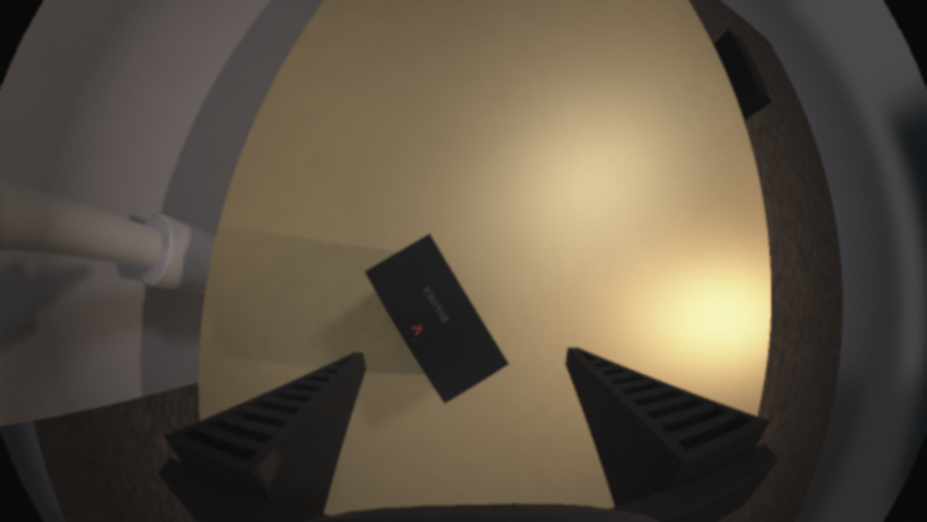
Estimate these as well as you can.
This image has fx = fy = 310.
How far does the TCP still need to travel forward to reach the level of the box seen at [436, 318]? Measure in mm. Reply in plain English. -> The gripper's remaining advance to be level with the box seen at [436, 318] is 90 mm.
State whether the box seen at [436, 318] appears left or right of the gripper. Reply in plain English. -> For alignment with the box seen at [436, 318], the direction of travel is left.
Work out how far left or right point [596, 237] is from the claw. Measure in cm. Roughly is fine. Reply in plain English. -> The lateral shift required before the jaws line up with point [596, 237] is 14 cm to the right.
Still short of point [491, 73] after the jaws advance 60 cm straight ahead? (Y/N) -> N.
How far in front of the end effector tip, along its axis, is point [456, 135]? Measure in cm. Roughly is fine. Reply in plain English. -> Ignoring sideways offset, point [456, 135] is ahead of the fingertips along the approach axis by 25 cm.
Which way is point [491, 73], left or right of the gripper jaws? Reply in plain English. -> To bring the tool in line with point [491, 73], nudge it right.
